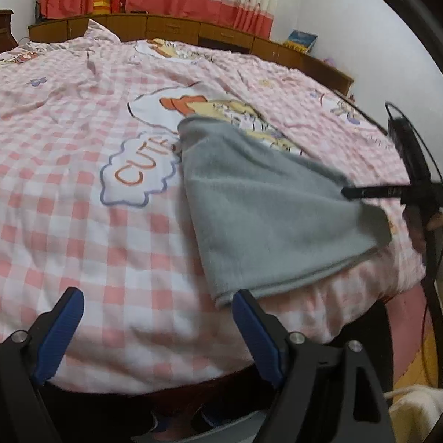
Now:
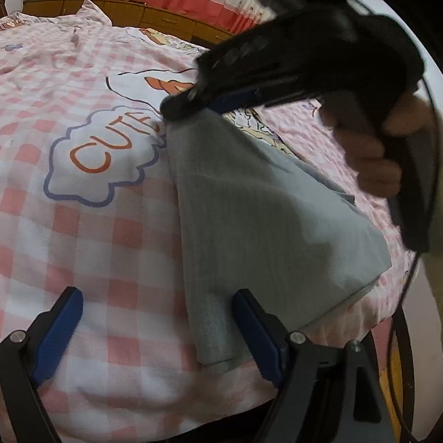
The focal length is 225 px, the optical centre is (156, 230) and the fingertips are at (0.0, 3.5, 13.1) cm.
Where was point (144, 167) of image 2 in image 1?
[166, 179]
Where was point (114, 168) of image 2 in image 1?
[146, 181]
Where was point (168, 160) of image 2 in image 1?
[183, 172]
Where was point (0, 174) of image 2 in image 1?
[68, 194]
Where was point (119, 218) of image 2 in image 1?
[153, 214]
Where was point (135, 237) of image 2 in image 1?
[165, 225]
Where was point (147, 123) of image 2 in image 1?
[165, 145]
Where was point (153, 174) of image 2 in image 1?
[173, 183]
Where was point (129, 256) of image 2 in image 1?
[162, 237]
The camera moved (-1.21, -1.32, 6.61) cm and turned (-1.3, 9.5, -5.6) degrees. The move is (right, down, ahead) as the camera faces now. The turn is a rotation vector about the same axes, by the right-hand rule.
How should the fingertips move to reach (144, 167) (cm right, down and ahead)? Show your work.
Same point in image 1: (166, 179)
Lens distortion: too large to triangulate
Estimated depth ~ 14.7 cm
Right of the camera ~ -0.8 cm
Down from the camera ~ -4.3 cm
Offset = (right, down, depth) - fingertips = (-0.8, -4.3, 14.7) - (0.0, 3.5, 13.1) = (-0.8, -7.8, 1.6) cm
Would closing now pinch that exact spot? no
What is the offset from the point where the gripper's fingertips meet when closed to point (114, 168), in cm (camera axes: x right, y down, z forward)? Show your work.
Same point in image 1: (146, 181)
Lens distortion: small
With the camera's turn undone = (146, 181) rotated by (1.3, -9.5, 5.6) degrees = (113, 172)
Disparity in y = 172 - 168 = 4 px, too small to triangulate
Estimated depth ~ 14.0 cm
Right of the camera ~ -2.7 cm
Down from the camera ~ -4.0 cm
Offset = (right, down, depth) - fingertips = (-2.7, -4.0, 14.0) - (0.0, 3.5, 13.1) = (-2.7, -7.5, 0.9) cm
Would closing now pinch that exact spot? no
